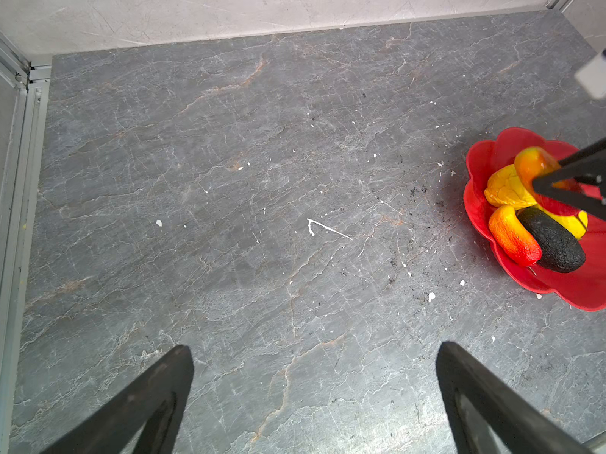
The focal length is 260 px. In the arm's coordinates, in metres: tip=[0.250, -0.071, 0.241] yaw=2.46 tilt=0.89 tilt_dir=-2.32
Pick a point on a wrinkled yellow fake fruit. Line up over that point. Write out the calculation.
Wrinkled yellow fake fruit: pixel (504, 191)
Going straight down, the gripper lands at: (297, 348)
Error right in the picture ≈ 0.282 m
Error up in the picture ≈ 0.181 m
Picture right, in the arm's axes = (cos(yaw), sin(yaw)) = (cos(2.46), sin(2.46)) = (-0.777, 0.630)
Picture up, in the arm's axes = (-sin(yaw), cos(yaw)) = (-0.630, -0.777)
Move = error right × picture right + error up × picture up = 0.282 × (-0.777, 0.630) + 0.181 × (-0.630, -0.777) = (-0.333, 0.037) m
Goal = tip + move = (0.250, -0.071) + (-0.333, 0.037) = (-0.083, -0.034) m
Length of the move = √((-0.333)² + 0.037²) = 0.335 m
Lined up before the move (within 0.02 m)? 0.335 ≥ 0.02, so no
